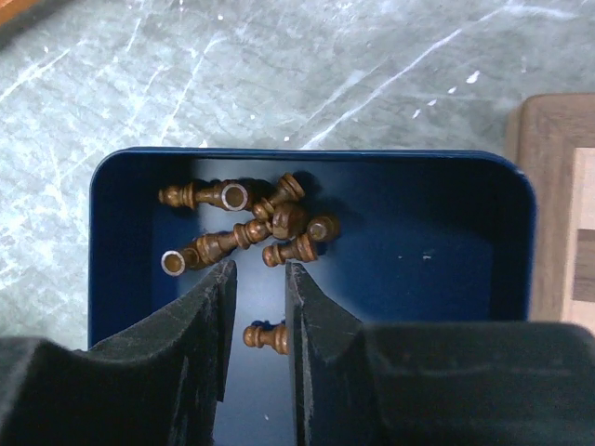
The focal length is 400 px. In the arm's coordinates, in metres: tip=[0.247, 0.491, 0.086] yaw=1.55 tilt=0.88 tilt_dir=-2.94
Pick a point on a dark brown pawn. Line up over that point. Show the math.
Dark brown pawn: at (299, 251)
Where the gripper would land: (300, 253)
Error right in the picture ≈ 0.003 m
Error up in the picture ≈ 0.003 m
Picture right, in the arm's axes = (cos(yaw), sin(yaw)) = (cos(1.55), sin(1.55)) = (0.021, 1.000)
Picture up, in the arm's axes = (-sin(yaw), cos(yaw)) = (-1.000, 0.021)
Move = error right × picture right + error up × picture up = 0.003 × (0.021, 1.000) + 0.003 × (-1.000, 0.021) = (-0.003, 0.003) m
Target = tip + move = (0.247, 0.491) + (-0.003, 0.003) = (0.244, 0.494) m
Length of the move = √((-0.003)² + 0.003²) = 0.004 m
Already lined up (within 0.02 m)? 0.004 < 0.02, so yes
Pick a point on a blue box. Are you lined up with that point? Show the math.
Blue box: at (426, 260)
Where the gripper would land: (300, 253)
Error right in the picture ≈ 0.064 m
Error up in the picture ≈ -0.002 m
Picture right, in the arm's axes = (cos(yaw), sin(yaw)) = (cos(1.55), sin(1.55)) = (0.021, 1.000)
Picture up, in the arm's axes = (-sin(yaw), cos(yaw)) = (-1.000, 0.021)
Move = error right × picture right + error up × picture up = 0.064 × (0.021, 1.000) + (-0.002) × (-1.000, 0.021) = (0.003, 0.064) m
Target = tip + move = (0.247, 0.491) + (0.003, 0.064) = (0.250, 0.555) m
Length of the move = √(0.003² + 0.064²) = 0.064 m
Lined up (within 0.02 m)? 0.064 ≥ 0.02, so no
